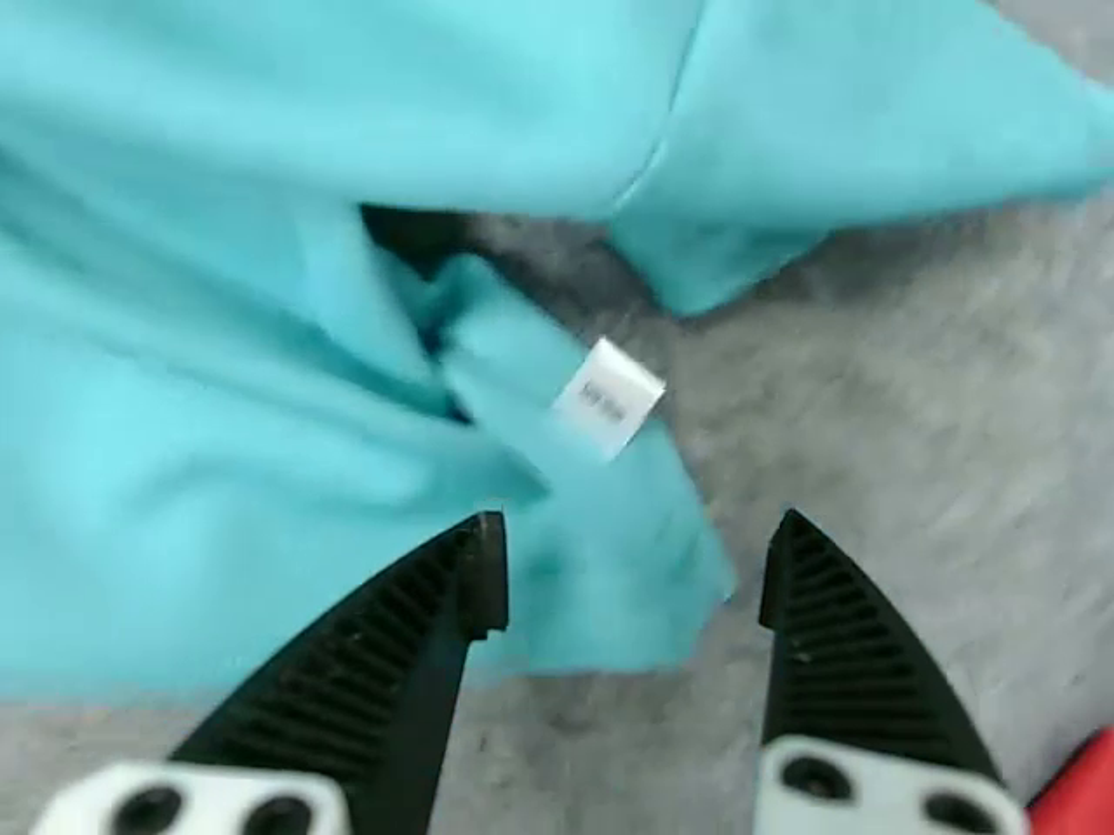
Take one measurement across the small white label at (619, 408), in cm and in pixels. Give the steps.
Actual size ≈ 1.7 cm
Opposite edges: (575, 375), (643, 426)
Size in pixels = √((643 − 575)² + (426 − 375)²) = 85 px
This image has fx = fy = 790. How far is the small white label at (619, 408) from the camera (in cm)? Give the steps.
Distance = focal length × actual size ÷ size in pixels = 790 × 1.7 ÷ 85 = 15.8 cm
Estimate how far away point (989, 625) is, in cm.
19.8
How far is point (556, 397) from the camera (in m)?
0.154
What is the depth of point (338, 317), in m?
0.145
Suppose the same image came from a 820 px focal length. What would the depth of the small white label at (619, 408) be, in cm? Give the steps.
Distance = focal length × actual size ÷ size in pixels = 820 × 1.7 ÷ 85 = 16.4 cm
